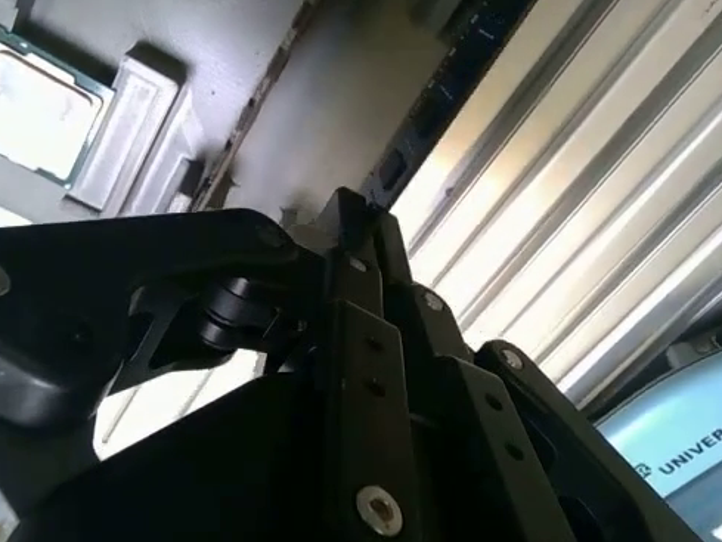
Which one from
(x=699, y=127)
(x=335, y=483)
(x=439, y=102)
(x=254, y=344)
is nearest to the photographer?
(x=335, y=483)

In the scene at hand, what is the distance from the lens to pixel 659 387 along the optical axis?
0.234 metres

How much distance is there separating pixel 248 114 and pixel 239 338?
9.6 cm

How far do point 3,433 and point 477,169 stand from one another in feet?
0.567

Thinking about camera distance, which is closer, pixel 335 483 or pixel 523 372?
pixel 335 483

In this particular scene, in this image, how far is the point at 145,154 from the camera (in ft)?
0.589

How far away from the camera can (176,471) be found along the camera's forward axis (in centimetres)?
6.7

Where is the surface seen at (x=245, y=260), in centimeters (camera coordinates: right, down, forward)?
(-2.0, -0.2, 10.0)

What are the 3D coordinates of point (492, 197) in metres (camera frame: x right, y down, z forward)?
(0.048, -0.027, 0.213)

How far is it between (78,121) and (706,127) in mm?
208

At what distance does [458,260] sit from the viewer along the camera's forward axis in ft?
0.743

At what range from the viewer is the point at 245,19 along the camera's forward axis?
167mm

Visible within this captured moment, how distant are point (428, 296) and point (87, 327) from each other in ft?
0.241

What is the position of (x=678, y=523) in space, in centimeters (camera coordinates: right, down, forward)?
(4.7, 3.8, 9.0)

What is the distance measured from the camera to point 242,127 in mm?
181

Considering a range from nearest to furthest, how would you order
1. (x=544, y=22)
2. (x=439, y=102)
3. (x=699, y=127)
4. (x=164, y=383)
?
(x=439, y=102), (x=544, y=22), (x=699, y=127), (x=164, y=383)

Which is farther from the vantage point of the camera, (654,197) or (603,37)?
(654,197)

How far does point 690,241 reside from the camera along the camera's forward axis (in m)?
0.229

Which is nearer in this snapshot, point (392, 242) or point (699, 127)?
point (392, 242)

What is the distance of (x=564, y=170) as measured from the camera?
0.689 feet

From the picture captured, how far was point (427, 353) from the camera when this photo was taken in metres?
0.107

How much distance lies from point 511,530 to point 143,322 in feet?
0.197

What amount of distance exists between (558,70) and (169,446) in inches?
6.80
